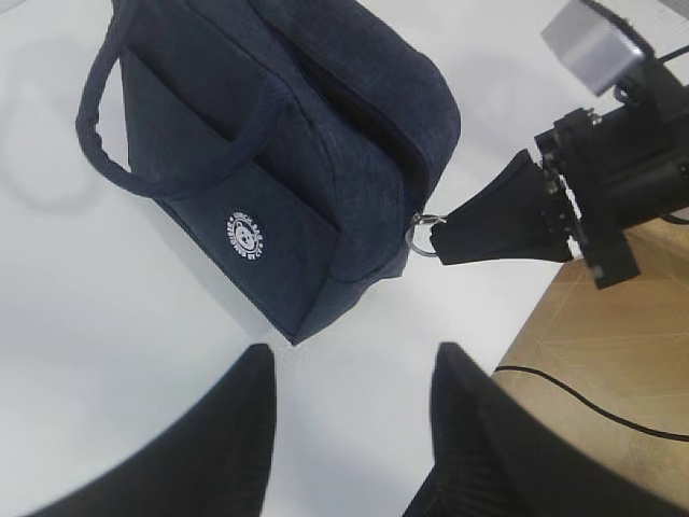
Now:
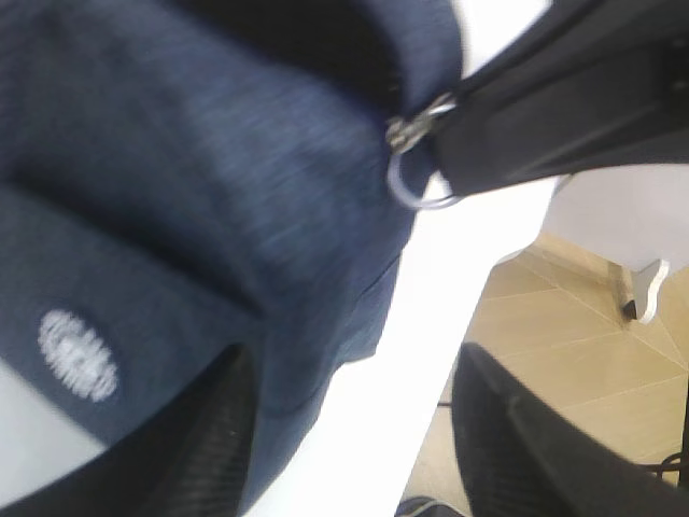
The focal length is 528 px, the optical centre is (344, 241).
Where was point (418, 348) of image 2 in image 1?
[487, 322]
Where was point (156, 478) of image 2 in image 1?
on the gripper
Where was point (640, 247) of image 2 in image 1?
out of view
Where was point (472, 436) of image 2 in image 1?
on the gripper
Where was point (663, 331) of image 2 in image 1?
out of view
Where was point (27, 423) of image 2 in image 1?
[233, 338]
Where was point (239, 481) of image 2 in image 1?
on the gripper
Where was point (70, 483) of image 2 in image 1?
on the gripper
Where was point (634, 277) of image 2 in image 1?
out of view
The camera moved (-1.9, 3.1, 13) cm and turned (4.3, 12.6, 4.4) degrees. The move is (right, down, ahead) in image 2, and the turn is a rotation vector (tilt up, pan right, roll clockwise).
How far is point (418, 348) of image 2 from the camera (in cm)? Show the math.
Match in image 1: (487, 322)
Lens distortion: small
Without the rotation = (487, 322) rotated by (-4.3, -12.6, -4.4) degrees = (376, 353)
Disparity in x = 376 - 418 = -42 px
Pixels from centre = 376 - 344 = 32 px
Depth = (focal length * move right - pixels from centre * move ahead) / disparity = (528 * (-1.9) - 32 * 13) / (-42) = (-1003.2 - 416) / (-42) = -1419.2 / (-42) = 33.8 cm
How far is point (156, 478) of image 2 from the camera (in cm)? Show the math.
Match in image 1: it moves with the camera, so can't triangulate
Depth by eye ~ 6.8 cm
